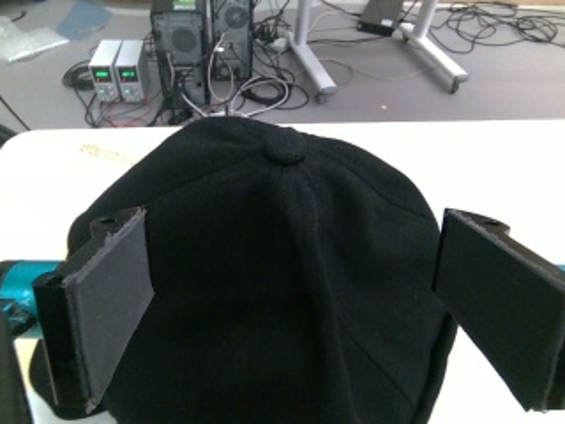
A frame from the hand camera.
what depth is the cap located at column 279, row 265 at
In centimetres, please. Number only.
14

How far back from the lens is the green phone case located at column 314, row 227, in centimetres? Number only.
Can't see any green phone case.

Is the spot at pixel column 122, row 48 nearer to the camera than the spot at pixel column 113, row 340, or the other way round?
spot at pixel column 113, row 340

